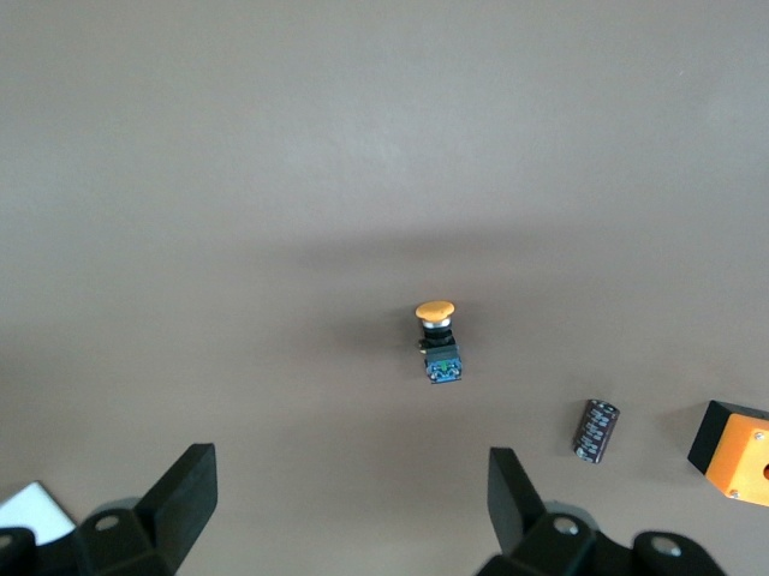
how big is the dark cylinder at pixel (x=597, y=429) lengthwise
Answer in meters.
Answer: 0.067 meters
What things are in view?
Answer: push button, dark cylinder, orange and black box, white object, black gripper fingers
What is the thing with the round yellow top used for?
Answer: pressing to switch a circuit
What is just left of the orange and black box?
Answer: a small dark cylinder with white markings
